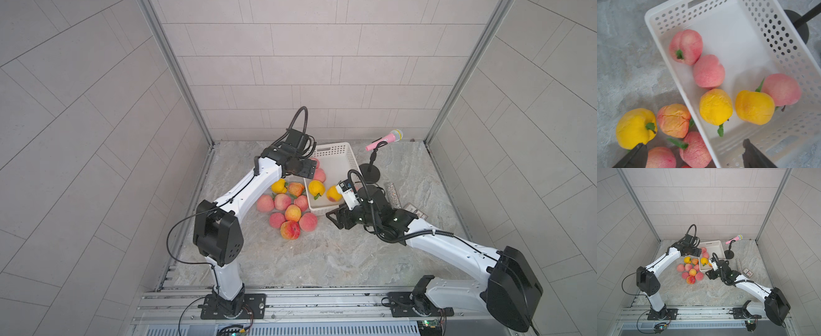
In the wrist camera image, the vertical offset of the basket at x=769, y=32 from the gripper's pointing line is 52 millimetres up.
For alignment with the basket at x=769, y=32, the direction of travel is right.
Moving straight along its axis, the tool tip reaches the level of the basket at x=769, y=32 after 231 millimetres.
